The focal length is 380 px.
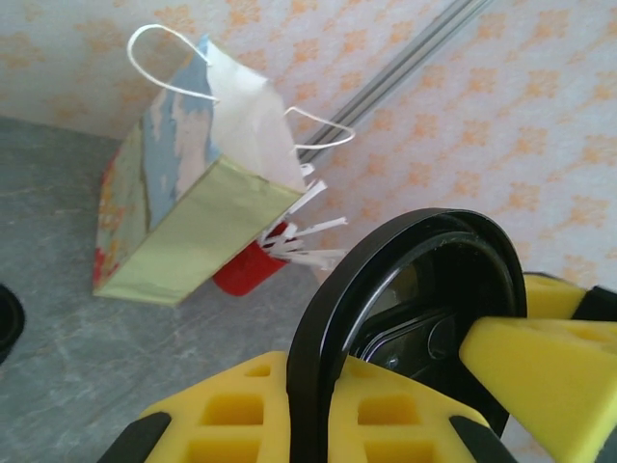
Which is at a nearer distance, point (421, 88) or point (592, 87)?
point (592, 87)

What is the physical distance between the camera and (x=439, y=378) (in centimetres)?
11.9

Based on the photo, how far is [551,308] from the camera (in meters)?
0.150

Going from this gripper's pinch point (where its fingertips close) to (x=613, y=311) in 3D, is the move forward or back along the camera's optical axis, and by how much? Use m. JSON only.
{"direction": "forward", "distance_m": 0.056}

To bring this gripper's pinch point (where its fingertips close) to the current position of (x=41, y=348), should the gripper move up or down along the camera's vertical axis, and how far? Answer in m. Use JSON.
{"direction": "down", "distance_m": 0.085}

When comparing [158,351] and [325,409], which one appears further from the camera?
[158,351]

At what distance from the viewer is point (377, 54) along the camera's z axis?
0.715m

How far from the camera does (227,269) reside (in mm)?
581

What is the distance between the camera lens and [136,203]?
0.426 meters

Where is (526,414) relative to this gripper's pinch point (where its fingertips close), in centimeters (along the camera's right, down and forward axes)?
(5.9, 1.5, 0.8)

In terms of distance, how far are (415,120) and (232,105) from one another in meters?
0.459

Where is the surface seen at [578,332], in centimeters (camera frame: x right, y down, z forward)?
(8.0, 2.9, 10.9)

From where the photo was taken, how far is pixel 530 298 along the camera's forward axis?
0.150m

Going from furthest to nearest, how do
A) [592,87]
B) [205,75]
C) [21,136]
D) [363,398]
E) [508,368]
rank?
[592,87] → [21,136] → [205,75] → [508,368] → [363,398]

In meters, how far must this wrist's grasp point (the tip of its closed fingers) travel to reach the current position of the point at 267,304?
0.576

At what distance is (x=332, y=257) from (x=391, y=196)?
0.301m

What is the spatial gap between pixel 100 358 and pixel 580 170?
2.350 feet

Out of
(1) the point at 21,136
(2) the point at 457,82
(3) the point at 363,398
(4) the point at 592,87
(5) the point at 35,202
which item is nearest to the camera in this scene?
(3) the point at 363,398

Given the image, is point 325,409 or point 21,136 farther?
point 21,136

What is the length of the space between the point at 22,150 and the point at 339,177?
0.576m

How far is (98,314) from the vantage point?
44.5 centimetres

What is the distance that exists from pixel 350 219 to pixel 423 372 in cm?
72.4

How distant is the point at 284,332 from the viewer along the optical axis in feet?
2.138

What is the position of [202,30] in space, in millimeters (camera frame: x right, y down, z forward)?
(-141, -283, 527)

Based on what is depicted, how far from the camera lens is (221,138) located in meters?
0.343

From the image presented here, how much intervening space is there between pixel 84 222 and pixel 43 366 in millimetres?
192

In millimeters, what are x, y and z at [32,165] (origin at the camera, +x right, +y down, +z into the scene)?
(-354, -87, 489)
